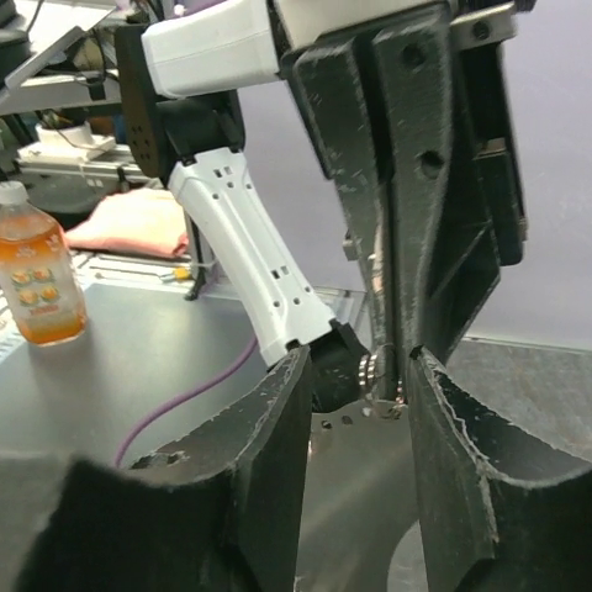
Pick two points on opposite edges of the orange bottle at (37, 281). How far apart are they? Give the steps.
True span ≈ 20.2 cm
Endpoints: (6, 182), (57, 341)
Span in pixels = √((57 - 6)² + (341 - 182)²) = 167 px
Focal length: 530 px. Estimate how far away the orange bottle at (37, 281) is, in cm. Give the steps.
Distance from the camera = focal length × true span / span in pixels = 530 × 20.2 / 167 = 64.1 cm
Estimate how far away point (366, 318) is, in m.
0.754
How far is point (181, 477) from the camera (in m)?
0.063
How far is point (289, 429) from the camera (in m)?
0.102
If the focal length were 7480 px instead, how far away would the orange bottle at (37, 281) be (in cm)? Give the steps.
Distance from the camera = focal length × true span / span in pixels = 7480 × 20.2 / 167 = 904.8 cm
